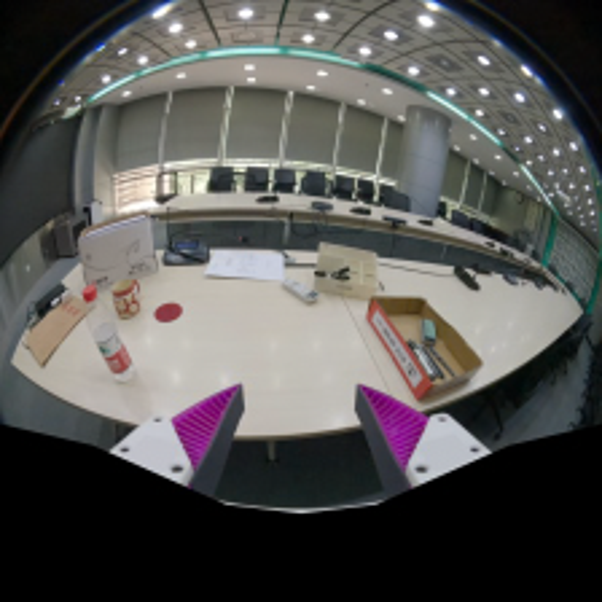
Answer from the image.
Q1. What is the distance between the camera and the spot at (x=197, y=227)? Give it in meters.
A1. The spot at (x=197, y=227) sits about 3.151 m away.

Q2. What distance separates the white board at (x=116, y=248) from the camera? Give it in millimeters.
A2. It's 612 mm away.

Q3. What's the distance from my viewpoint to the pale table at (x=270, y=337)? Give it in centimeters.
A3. I'd say 58.8 cm.

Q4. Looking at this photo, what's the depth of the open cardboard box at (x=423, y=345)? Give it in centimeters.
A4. The camera is 61.5 cm from the open cardboard box at (x=423, y=345).

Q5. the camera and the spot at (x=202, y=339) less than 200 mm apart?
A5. no

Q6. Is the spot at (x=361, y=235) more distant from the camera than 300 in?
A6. no

